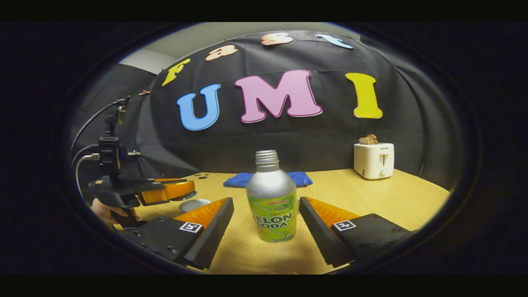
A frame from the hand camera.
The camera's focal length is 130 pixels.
How distant is the bottle near (271, 198) from the towel near (241, 179)?
a. 62.3 centimeters
b. 43.4 centimeters
Answer: b
Estimate the bottle near (271, 198)'s real width, not how big it looks in the image.
a. 1.8 centimeters
b. 4.1 centimeters
c. 6.0 centimeters
d. 2.7 centimeters
Answer: c
In terms of distance to the camera, which is greater: the bottle near (271, 198) or the worktop near (371, 198)?
a. the bottle
b. the worktop
Answer: b
What is the direct line distance between the worktop near (371, 198) and the toaster near (373, 160)?
a. 9.0 centimeters
b. 16.7 centimeters
Answer: b
